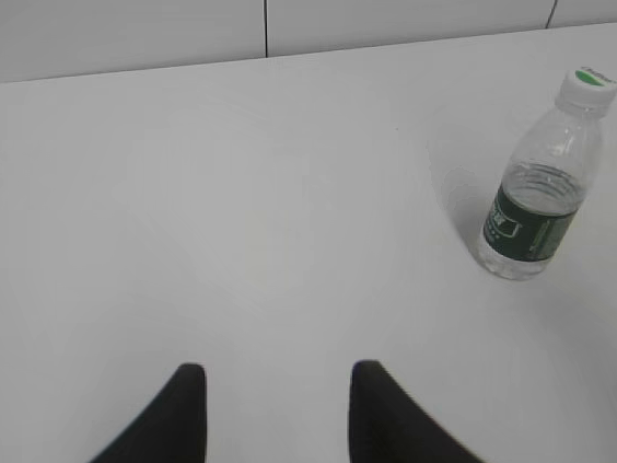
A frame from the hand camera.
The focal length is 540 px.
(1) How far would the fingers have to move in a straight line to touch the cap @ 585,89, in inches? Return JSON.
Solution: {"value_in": 12.3}
